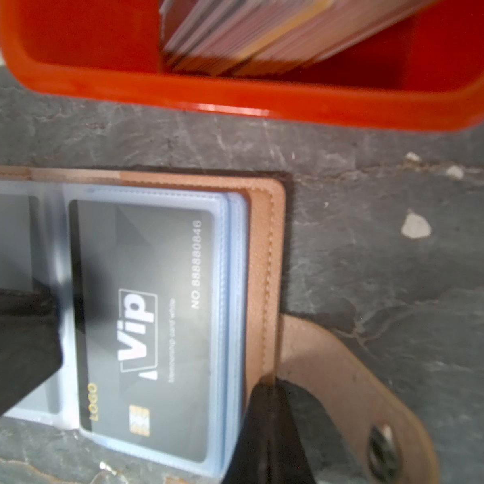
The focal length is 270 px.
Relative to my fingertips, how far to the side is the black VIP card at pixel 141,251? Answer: left by 4.1 centimetres
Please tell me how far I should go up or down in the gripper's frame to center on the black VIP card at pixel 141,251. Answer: up by 4.5 centimetres
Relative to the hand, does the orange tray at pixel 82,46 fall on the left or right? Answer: left
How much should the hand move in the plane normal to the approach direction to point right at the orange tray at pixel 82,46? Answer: left by 4.4 centimetres, then up by 9.8 centimetres
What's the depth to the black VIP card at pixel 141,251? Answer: 9.0 centimetres
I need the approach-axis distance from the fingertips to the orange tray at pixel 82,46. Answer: 1.8 centimetres
